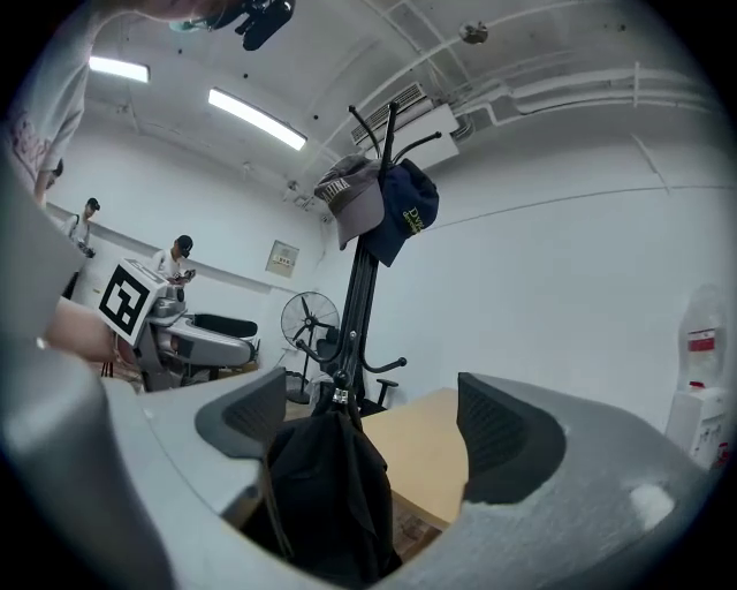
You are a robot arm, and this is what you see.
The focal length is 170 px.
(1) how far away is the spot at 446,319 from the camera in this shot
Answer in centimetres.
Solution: About 126.0 centimetres
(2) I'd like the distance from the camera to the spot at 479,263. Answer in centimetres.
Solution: About 117.9 centimetres
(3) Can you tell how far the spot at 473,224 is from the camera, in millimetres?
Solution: About 1276 millimetres
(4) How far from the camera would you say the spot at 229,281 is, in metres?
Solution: About 2.194 metres
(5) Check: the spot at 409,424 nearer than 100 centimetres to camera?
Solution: Yep
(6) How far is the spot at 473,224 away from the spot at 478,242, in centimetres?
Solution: About 18.4 centimetres
